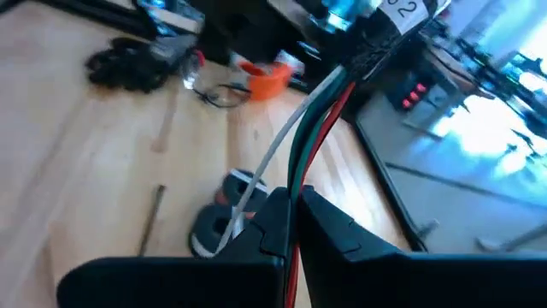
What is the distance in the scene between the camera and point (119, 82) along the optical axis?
0.417m

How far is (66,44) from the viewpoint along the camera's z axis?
42.2 cm

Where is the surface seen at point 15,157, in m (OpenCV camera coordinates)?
(-0.269, 0.004, 0.290)

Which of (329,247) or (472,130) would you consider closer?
(329,247)

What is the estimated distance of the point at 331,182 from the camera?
0.486 m

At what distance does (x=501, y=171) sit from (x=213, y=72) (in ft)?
11.232

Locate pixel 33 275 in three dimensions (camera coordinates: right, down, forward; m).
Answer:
(-0.199, 0.101, 0.230)

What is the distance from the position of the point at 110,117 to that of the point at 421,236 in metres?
0.518

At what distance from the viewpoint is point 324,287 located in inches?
2.67

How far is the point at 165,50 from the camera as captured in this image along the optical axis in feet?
1.517

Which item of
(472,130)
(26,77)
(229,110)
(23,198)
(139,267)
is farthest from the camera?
(472,130)

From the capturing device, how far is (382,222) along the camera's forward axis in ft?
1.565

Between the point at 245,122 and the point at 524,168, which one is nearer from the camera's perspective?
the point at 245,122

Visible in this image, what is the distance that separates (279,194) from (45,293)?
0.251m

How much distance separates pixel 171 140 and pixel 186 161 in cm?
4.1

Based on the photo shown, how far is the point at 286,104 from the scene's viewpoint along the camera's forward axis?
581 millimetres

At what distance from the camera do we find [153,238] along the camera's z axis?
0.962 ft

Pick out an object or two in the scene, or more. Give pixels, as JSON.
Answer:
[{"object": "small round disc", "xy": [217, 231]}, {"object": "cables", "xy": [298, 146]}]
